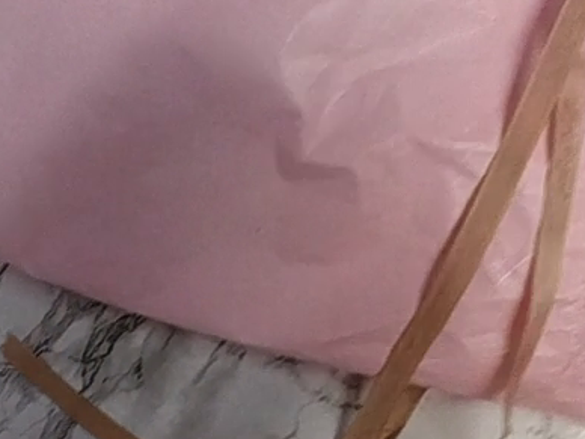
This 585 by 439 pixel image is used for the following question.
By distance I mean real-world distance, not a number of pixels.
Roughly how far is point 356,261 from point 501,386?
0.068m

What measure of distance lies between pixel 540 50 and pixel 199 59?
108mm

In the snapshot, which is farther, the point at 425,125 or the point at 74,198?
the point at 74,198

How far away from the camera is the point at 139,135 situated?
6.42 inches

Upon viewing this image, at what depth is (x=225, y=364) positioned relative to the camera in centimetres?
19.5

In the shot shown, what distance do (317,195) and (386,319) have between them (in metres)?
0.047

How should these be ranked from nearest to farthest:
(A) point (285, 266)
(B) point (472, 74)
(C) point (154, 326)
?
(B) point (472, 74) → (A) point (285, 266) → (C) point (154, 326)

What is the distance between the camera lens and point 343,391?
0.614ft

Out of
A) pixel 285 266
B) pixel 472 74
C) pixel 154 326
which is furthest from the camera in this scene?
pixel 154 326

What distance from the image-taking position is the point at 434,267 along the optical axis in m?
0.156

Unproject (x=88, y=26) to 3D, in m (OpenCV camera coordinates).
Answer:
(-0.068, -0.064, 0.151)

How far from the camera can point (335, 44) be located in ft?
0.494

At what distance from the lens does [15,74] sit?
157 mm

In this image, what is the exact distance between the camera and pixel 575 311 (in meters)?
0.149

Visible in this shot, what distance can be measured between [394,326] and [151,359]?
0.329ft

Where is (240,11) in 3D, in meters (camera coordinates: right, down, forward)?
(-0.017, -0.065, 0.150)

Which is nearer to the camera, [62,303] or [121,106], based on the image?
[121,106]

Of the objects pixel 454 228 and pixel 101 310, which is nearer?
pixel 454 228

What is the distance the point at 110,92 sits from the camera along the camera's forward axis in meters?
0.159

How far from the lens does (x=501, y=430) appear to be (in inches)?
6.85

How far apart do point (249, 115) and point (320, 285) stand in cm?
6.0

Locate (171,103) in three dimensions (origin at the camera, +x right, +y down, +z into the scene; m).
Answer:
(-0.039, -0.038, 0.159)

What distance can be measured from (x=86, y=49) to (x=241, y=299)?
10.1 cm
